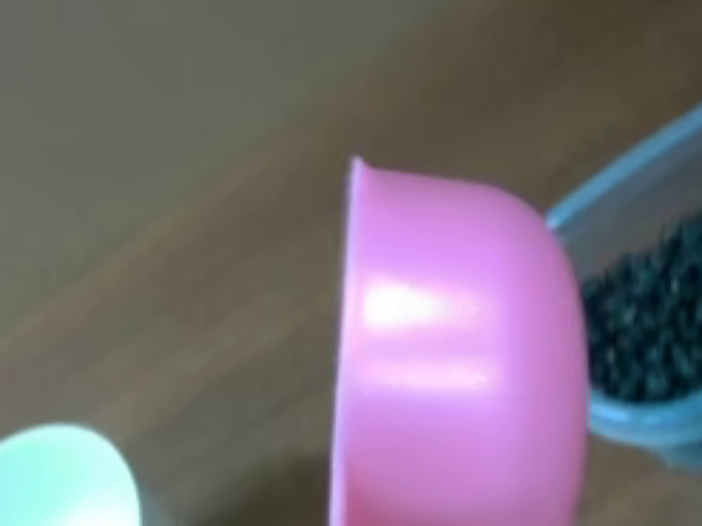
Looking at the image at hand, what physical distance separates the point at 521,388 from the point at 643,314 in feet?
0.848

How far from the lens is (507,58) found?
0.570 metres

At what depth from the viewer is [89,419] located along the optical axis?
0.569 metres

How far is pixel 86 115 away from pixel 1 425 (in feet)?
0.704

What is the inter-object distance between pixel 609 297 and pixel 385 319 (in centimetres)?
28.3

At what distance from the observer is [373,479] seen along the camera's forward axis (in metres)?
0.093

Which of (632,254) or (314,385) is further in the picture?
(314,385)

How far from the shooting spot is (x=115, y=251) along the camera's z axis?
2.193 ft

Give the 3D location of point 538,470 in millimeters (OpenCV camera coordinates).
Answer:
(20, 22, 95)

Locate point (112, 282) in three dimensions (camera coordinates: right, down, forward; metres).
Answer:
(-0.167, 0.015, 0.648)

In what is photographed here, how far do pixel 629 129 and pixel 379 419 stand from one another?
16.64 inches

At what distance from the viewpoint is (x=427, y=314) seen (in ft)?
0.321

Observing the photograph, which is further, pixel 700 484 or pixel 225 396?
pixel 225 396

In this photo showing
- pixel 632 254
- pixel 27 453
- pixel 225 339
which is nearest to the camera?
pixel 632 254

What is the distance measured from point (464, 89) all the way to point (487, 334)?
0.492 meters

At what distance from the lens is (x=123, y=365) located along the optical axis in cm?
58.3

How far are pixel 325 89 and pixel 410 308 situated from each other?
55.9 centimetres

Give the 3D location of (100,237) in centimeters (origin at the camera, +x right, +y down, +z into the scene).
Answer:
(-17.7, -1.7, 66.0)

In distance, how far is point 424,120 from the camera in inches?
22.62

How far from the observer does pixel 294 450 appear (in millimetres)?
465

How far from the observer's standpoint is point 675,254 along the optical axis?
0.363 meters

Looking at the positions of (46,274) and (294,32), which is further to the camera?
(46,274)

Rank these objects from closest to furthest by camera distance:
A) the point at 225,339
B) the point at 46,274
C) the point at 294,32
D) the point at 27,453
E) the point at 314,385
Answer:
the point at 27,453
the point at 314,385
the point at 225,339
the point at 294,32
the point at 46,274
